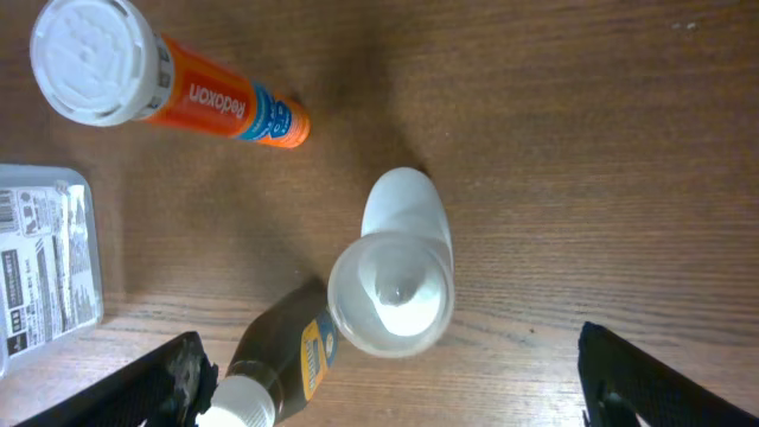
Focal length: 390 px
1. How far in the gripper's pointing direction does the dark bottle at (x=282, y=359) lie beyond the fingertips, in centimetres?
Estimated 5.4 centimetres.
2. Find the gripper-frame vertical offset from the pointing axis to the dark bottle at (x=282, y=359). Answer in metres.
It's 0.058 metres down in the gripper's frame.
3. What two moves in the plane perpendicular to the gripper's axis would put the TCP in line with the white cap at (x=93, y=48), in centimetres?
Go 7.3 centimetres left and 6.9 centimetres up.
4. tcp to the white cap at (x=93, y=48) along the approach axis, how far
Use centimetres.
Approximately 3.4 centimetres.
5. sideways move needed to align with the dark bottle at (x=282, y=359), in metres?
About 0.041 metres left, I think.
